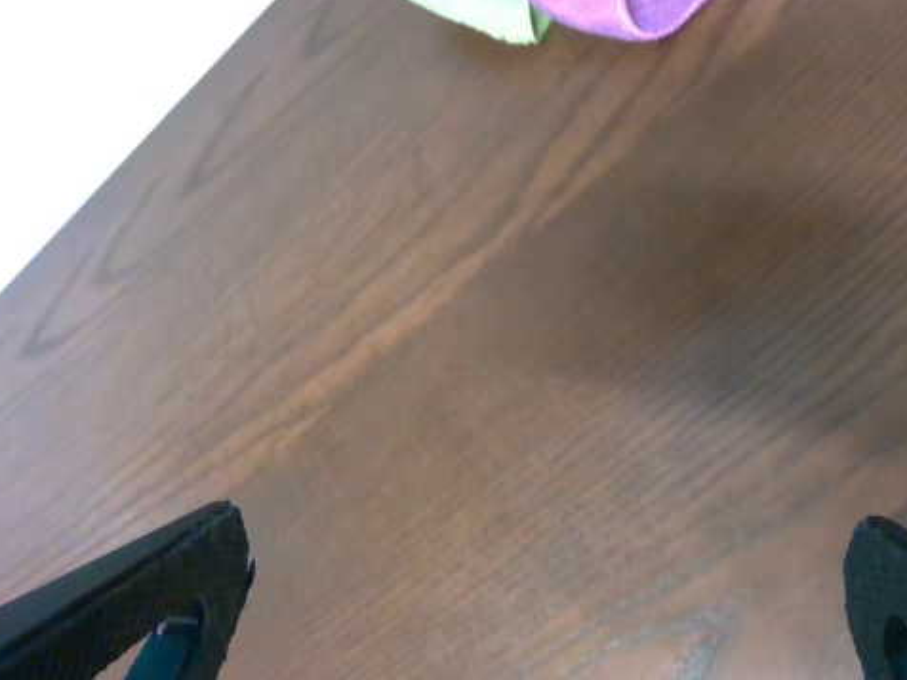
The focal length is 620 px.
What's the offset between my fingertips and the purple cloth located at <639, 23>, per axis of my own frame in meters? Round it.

0.04 meters to the right, 0.08 meters up and 0.25 meters forward.

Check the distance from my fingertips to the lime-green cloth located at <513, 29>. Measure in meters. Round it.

I'd put it at 0.30 meters.

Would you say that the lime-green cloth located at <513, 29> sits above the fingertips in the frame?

Yes.

